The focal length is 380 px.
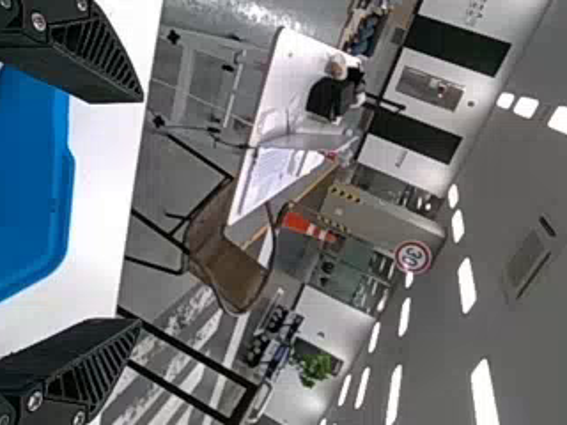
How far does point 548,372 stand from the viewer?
2821mm

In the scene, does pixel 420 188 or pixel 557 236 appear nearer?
pixel 557 236

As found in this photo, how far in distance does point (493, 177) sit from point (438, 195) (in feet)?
10.36

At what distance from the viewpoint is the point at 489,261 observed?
4.91m

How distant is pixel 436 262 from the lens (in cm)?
756.9

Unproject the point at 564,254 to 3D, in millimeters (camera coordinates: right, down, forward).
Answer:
(2446, 363, 3321)

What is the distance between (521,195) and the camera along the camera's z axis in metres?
4.84

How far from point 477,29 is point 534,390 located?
751.1cm

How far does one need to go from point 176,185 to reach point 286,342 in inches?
285.83

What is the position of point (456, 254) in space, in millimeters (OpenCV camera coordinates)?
(2924, 706, 6488)

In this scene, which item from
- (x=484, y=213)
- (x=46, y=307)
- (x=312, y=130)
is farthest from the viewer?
(x=484, y=213)

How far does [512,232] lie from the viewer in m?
4.61

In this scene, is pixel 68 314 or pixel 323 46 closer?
pixel 68 314

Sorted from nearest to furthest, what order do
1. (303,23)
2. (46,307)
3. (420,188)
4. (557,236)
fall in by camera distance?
(46,307) < (303,23) < (557,236) < (420,188)

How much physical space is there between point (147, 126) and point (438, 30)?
825.9 centimetres

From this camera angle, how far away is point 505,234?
479.3 cm

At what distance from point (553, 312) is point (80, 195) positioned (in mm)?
3683

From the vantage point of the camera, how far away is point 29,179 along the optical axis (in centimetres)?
33.1

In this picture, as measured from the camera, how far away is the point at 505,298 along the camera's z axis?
3991 mm

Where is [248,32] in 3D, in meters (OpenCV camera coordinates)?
(-0.209, -1.088, 2.302)

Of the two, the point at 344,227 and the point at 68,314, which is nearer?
the point at 68,314

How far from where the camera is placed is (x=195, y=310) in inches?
143.40

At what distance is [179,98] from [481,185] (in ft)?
22.65
